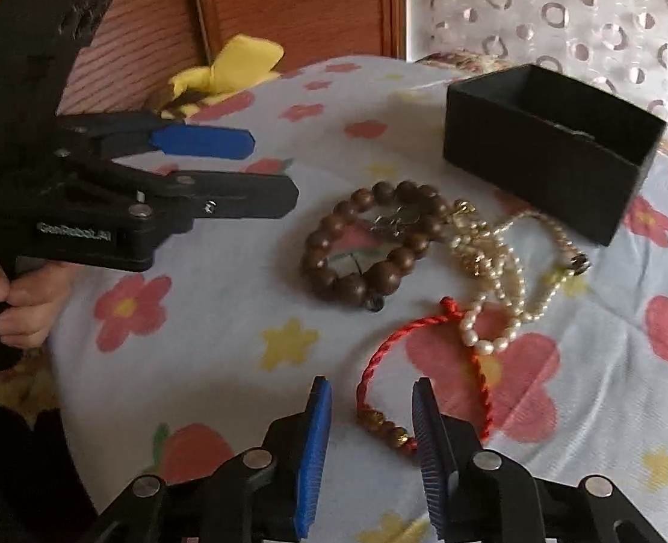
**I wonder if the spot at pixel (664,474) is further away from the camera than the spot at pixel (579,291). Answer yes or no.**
no

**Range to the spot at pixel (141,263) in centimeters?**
10.3 cm

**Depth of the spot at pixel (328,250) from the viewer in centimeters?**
18.7 cm

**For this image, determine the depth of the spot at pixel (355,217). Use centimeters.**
20.1 cm

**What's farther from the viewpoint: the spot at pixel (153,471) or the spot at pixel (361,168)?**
the spot at pixel (361,168)

